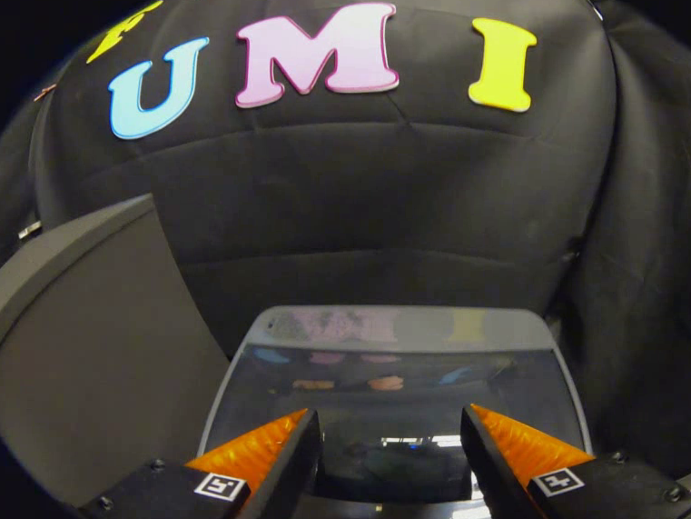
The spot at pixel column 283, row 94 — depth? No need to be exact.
approximately 54 centimeters
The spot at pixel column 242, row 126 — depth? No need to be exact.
approximately 58 centimeters
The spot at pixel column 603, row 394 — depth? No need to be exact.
approximately 49 centimeters
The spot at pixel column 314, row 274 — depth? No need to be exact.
approximately 74 centimeters
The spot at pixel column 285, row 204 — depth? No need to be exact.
approximately 66 centimeters
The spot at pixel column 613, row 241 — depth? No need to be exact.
approximately 51 centimeters
